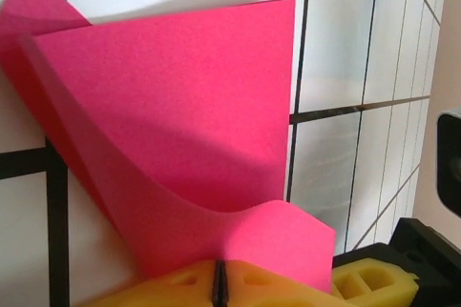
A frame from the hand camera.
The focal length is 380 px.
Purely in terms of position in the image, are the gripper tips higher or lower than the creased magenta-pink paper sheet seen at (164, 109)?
lower
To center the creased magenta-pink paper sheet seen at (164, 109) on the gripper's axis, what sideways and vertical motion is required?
0.012 m left, 0.043 m up
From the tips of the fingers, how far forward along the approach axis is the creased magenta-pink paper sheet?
0.005 m
